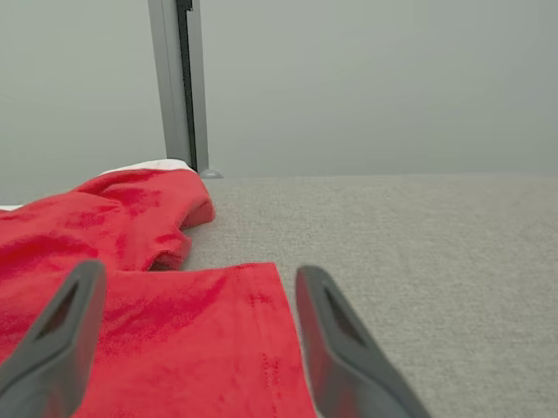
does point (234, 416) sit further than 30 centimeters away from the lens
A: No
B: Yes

A

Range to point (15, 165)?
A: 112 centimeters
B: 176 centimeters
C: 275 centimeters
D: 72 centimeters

D

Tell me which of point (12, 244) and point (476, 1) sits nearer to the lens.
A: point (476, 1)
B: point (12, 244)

B

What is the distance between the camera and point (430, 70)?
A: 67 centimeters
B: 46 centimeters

A

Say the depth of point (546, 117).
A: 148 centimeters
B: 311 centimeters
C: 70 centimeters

C

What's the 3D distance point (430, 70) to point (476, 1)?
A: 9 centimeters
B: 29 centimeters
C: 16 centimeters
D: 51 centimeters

A

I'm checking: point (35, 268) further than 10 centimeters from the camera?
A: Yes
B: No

A

